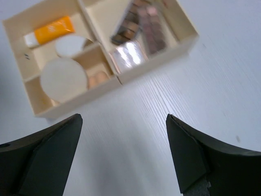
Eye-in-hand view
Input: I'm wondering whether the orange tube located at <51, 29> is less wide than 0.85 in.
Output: no
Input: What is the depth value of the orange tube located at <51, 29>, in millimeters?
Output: 373
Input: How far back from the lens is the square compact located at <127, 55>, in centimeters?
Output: 34.1
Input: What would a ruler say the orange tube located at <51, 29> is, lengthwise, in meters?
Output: 0.119
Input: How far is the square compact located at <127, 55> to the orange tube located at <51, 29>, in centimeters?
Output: 19.8
